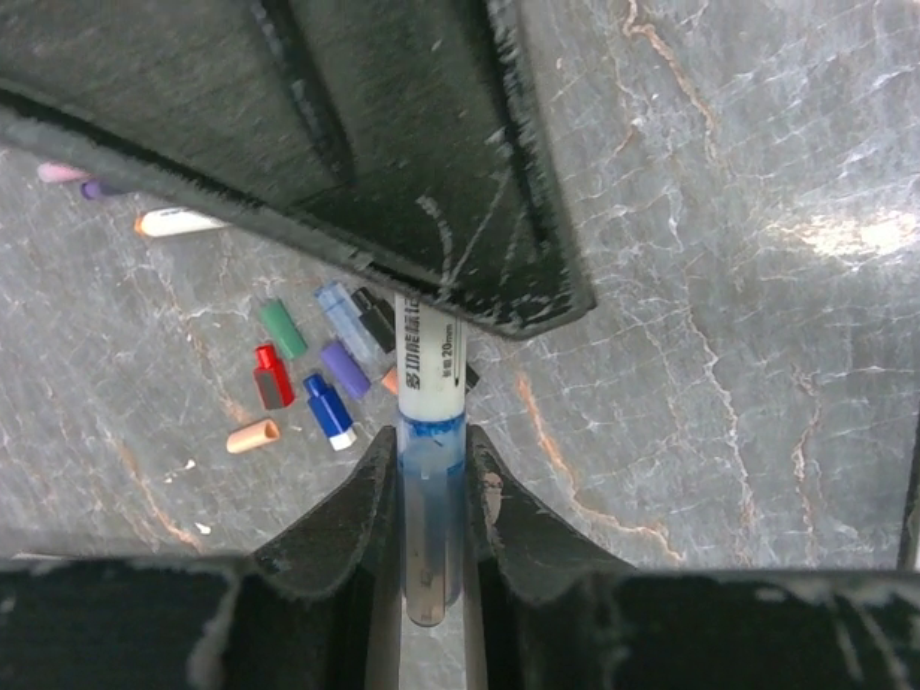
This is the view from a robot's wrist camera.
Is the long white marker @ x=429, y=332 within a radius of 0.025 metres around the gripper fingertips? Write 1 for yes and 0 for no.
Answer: 0
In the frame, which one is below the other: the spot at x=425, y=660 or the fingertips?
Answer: the spot at x=425, y=660
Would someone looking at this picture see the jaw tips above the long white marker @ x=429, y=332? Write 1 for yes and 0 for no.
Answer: 0
